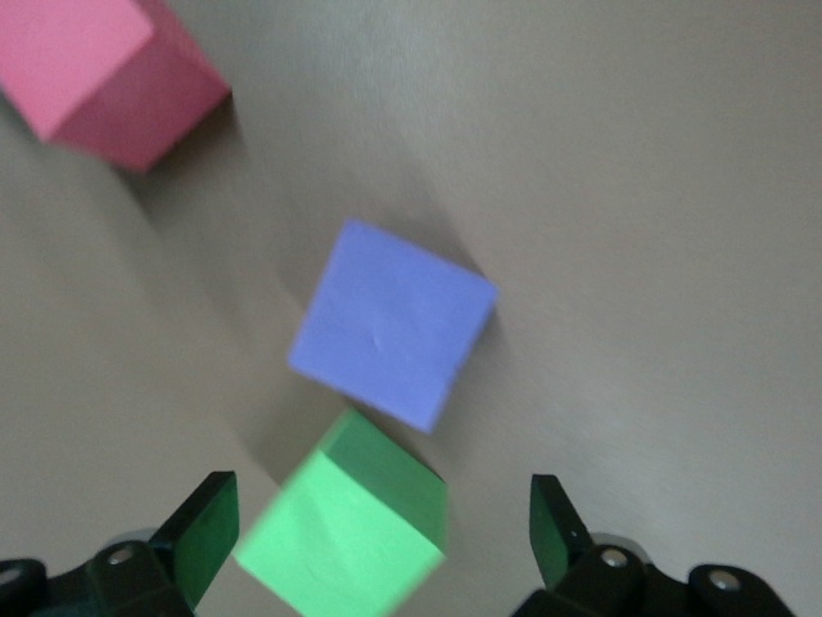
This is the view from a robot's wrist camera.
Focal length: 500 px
Q1. Does the purple block at (x=392, y=327) measure less than 1.9 inches from side to side? Yes or no?
A1. no

Q2. From this vantage point, how far off is the dark pink cube at (x=109, y=76) in inches? A rough figure will do. Answer in a sentence.
A2. From the lens, the dark pink cube at (x=109, y=76) is about 7 inches away.

Q3. Estimate how far from the lens the green cube at (x=343, y=527) is. Report lengths in inches. A rough figure will do. Answer in a sentence.
A3. From where the picture was taken, the green cube at (x=343, y=527) is about 8 inches away.

